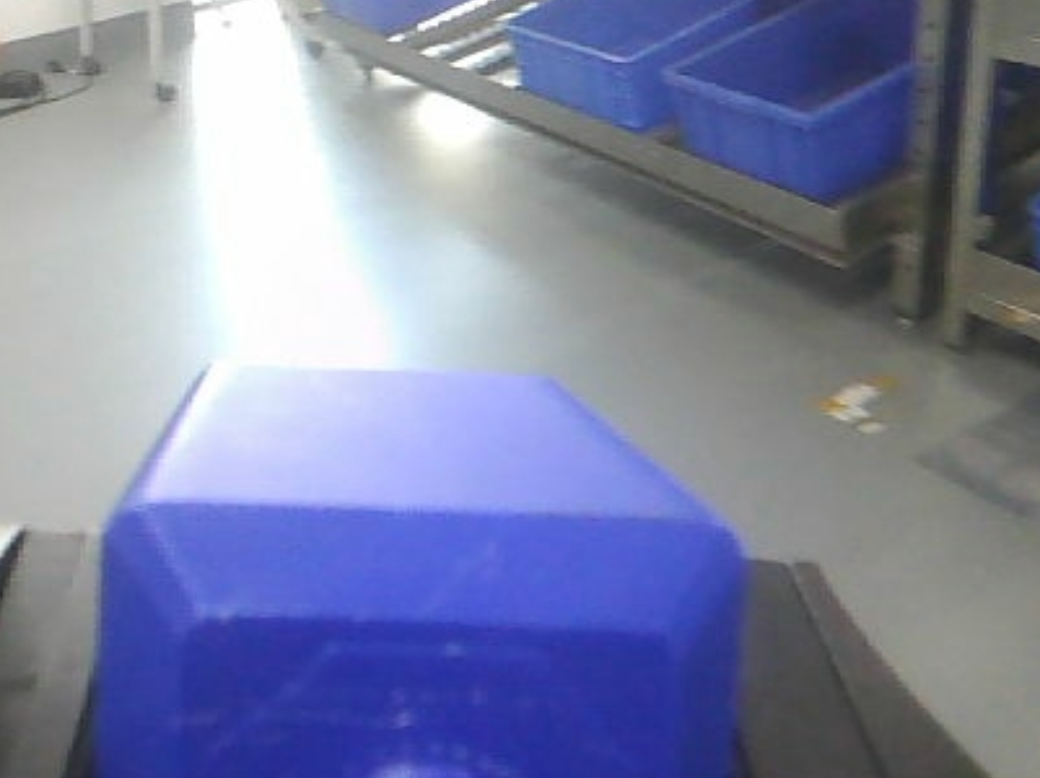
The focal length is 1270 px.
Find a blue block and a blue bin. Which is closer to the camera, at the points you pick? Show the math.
Blue block: pixel (418, 626), depth ~ 7.6 cm
Blue bin: pixel (758, 125), depth ~ 202.4 cm
Comparison: 7.6 < 202.4
Answer: blue block
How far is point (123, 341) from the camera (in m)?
2.350
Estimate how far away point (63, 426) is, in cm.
211.9
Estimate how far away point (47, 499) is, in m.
1.943
